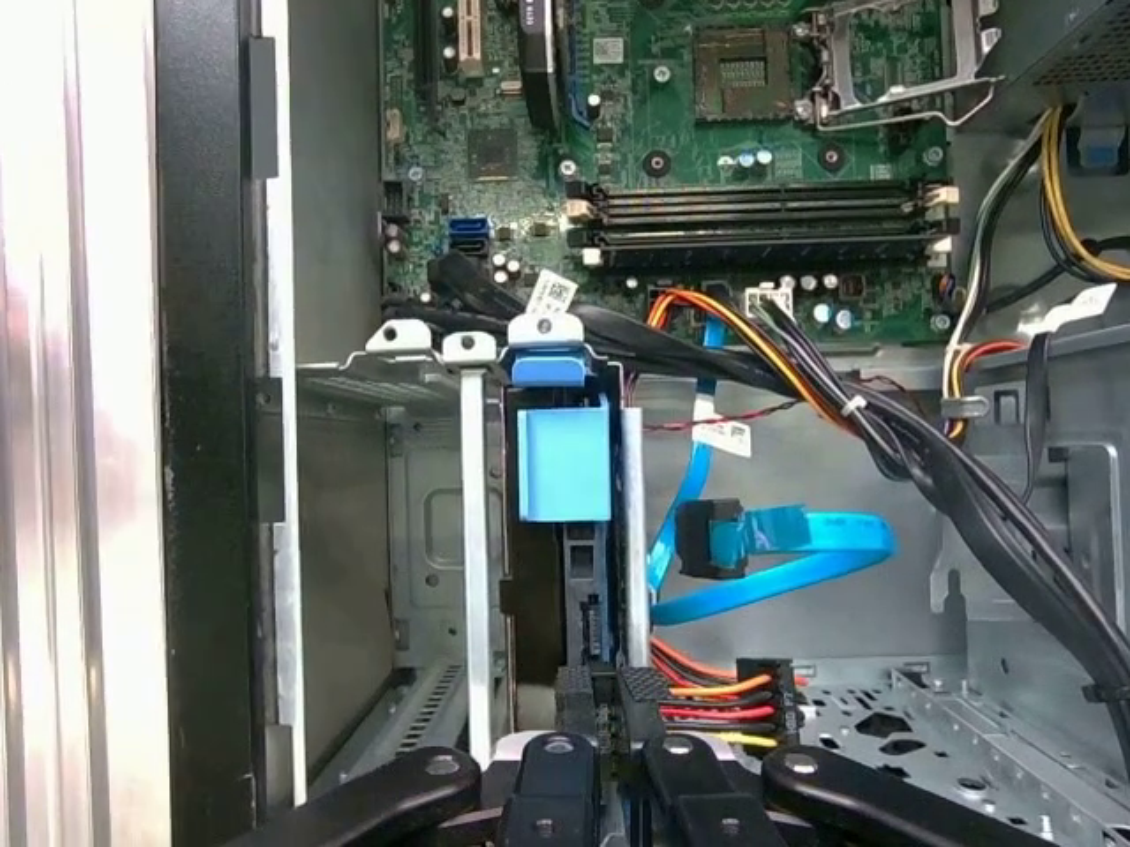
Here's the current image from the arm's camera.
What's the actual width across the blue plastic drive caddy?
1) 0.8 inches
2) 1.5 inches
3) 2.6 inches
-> 1
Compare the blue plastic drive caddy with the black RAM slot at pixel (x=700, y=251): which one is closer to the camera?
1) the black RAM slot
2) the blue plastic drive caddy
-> 2
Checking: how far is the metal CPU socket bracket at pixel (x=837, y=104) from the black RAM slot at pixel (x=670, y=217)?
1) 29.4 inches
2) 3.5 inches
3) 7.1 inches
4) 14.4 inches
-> 2
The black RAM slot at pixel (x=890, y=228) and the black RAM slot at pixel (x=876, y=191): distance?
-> 0.7 inches
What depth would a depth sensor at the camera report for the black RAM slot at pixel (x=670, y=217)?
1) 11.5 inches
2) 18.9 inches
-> 1
